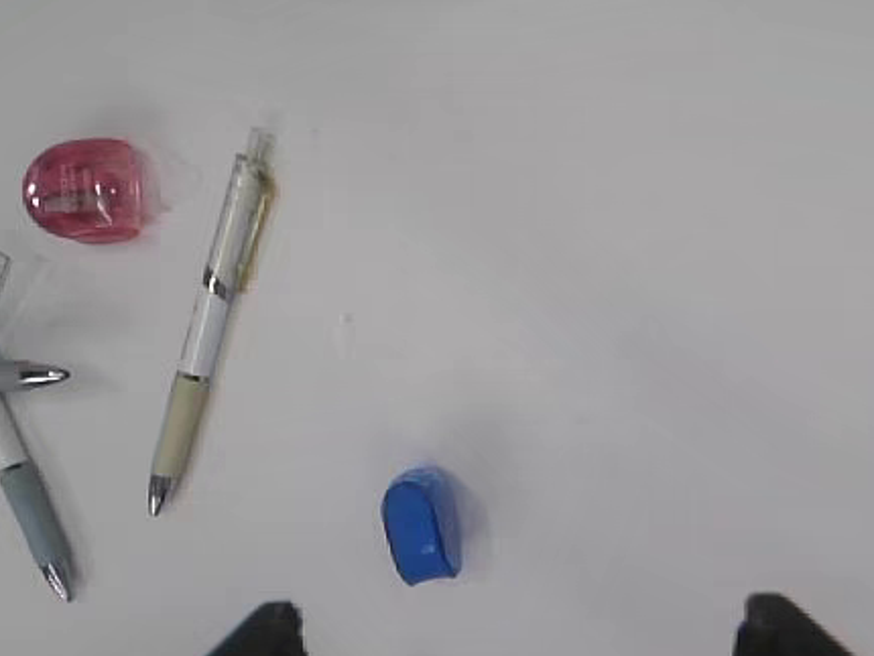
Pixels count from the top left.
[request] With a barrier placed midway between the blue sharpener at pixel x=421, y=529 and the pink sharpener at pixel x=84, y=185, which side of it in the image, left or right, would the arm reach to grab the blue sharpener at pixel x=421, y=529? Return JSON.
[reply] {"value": "right"}
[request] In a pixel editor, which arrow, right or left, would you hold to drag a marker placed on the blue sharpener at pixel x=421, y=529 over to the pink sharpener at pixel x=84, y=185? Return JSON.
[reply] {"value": "left"}
